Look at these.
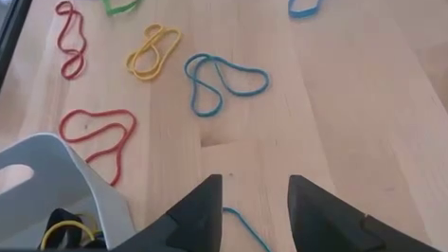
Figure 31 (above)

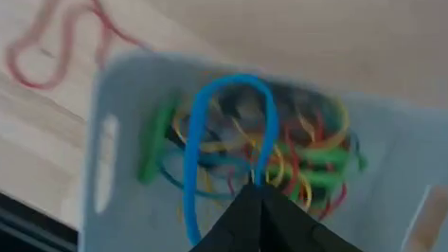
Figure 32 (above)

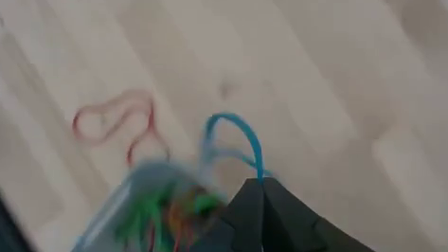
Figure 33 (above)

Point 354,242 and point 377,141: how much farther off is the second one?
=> My estimate is 23.1 centimeters.
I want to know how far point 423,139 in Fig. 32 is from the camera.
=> About 18.9 centimeters.
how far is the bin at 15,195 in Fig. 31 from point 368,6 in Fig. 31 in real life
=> It comes to 34.0 centimeters.
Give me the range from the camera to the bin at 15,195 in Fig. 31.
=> Roughly 21.5 centimeters from the viewpoint.
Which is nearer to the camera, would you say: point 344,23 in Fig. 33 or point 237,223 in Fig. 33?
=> Point 237,223 in Fig. 33 is closer to the camera.
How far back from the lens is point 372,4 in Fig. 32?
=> The camera is 19.8 centimeters from point 372,4 in Fig. 32.
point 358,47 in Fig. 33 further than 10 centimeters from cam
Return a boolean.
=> True
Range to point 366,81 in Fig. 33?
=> I'd say 29.8 centimeters.
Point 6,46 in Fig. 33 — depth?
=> I'd say 30.6 centimeters.
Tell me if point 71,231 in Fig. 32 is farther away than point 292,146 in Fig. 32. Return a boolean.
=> True
